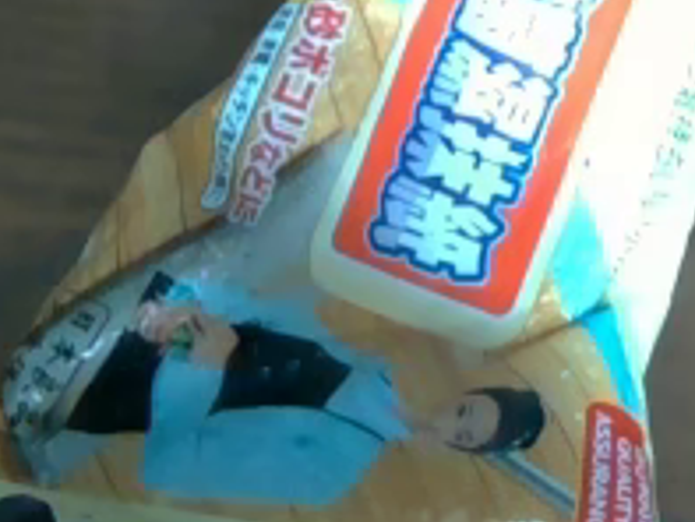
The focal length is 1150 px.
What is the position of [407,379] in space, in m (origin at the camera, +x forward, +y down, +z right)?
(0.219, 0.022, 0.012)

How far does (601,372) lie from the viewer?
0.217 meters

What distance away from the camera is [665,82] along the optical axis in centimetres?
23.3

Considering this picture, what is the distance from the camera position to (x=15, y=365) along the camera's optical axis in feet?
0.708

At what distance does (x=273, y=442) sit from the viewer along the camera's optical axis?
0.689ft

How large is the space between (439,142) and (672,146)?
5.1 cm

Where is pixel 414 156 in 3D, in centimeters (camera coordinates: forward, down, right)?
(22.5, -2.0, 1.4)

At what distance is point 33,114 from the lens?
264 mm

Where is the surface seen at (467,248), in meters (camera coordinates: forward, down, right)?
(0.228, -0.002, 0.024)

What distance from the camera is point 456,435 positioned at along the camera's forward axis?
0.209 metres

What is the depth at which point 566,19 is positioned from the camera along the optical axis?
23.0 centimetres

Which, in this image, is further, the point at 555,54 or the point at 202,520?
the point at 555,54

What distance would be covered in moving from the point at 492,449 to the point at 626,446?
0.085 feet

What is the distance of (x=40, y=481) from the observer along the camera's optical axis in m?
0.212

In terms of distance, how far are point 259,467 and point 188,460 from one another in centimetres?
1.2

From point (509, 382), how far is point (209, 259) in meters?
0.059

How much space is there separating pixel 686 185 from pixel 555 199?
32mm

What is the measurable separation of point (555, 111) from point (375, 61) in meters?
0.038

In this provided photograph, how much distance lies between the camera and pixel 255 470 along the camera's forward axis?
0.208m
